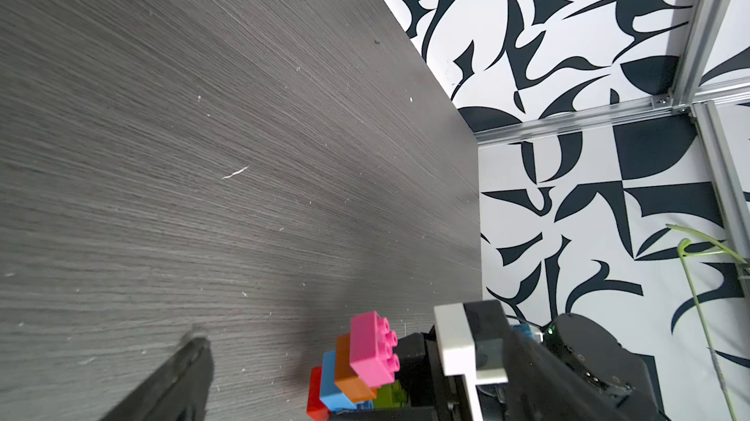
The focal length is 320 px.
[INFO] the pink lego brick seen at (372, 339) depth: 0.212 m
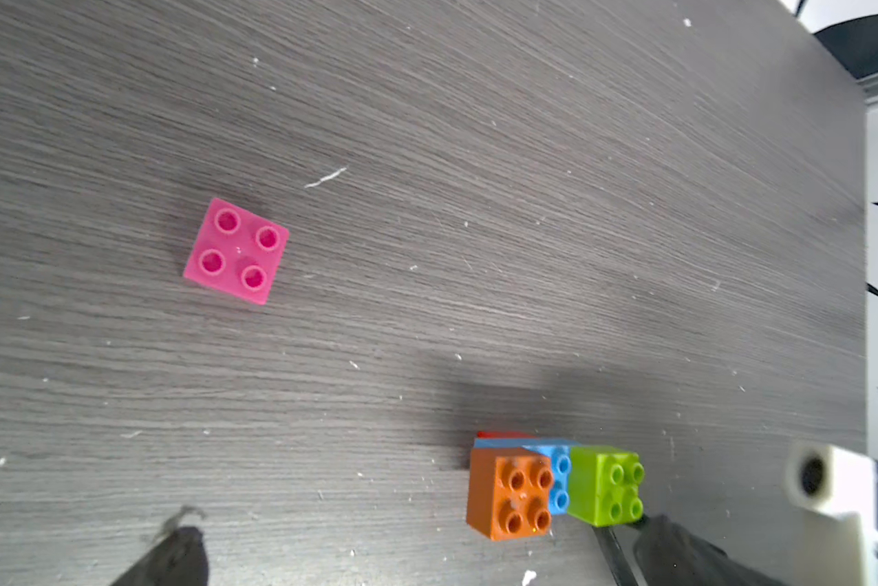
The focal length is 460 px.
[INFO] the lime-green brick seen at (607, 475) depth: 0.232 m
